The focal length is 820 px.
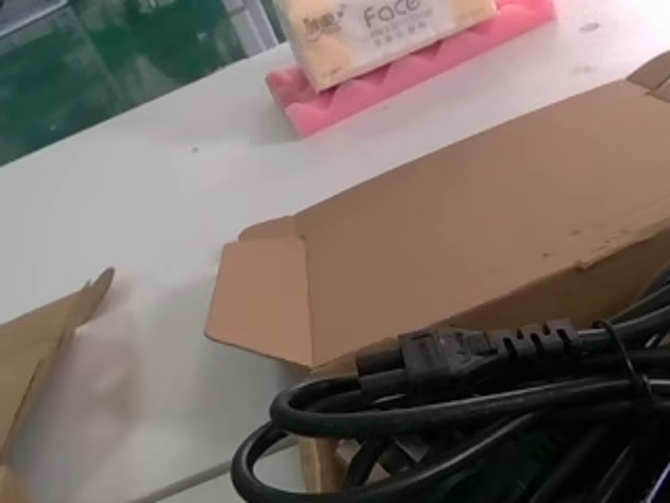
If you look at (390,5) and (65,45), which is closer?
(390,5)

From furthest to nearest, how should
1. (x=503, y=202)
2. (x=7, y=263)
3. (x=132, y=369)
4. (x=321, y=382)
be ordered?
(x=7, y=263)
(x=132, y=369)
(x=503, y=202)
(x=321, y=382)

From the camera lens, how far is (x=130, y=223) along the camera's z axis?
2.113 ft

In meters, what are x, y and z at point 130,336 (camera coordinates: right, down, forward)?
(-0.125, 0.052, 0.511)

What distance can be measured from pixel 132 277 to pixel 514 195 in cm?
28.1

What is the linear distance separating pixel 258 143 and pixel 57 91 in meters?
3.629

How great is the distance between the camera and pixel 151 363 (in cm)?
47.9

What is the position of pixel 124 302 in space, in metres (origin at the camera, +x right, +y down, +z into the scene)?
(-0.139, 0.033, 0.548)

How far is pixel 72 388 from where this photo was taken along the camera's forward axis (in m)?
0.489

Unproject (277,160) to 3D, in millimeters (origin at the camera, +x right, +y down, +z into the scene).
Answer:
(-44, -71, 631)

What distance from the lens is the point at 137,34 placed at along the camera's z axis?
170.04 inches

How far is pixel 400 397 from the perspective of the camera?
9.09 inches

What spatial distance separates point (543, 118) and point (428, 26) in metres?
0.155

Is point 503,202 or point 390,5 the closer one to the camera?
point 503,202

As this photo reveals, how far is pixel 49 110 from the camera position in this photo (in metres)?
3.785

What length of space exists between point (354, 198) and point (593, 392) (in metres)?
0.306

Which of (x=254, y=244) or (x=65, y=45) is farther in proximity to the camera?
(x=65, y=45)

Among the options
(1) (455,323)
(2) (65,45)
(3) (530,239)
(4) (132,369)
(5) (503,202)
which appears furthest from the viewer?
(2) (65,45)

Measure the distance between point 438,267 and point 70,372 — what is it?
252 mm

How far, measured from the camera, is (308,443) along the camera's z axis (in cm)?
30.7

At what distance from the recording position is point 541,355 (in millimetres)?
225

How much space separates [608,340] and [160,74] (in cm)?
358.3

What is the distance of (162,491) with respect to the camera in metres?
0.393
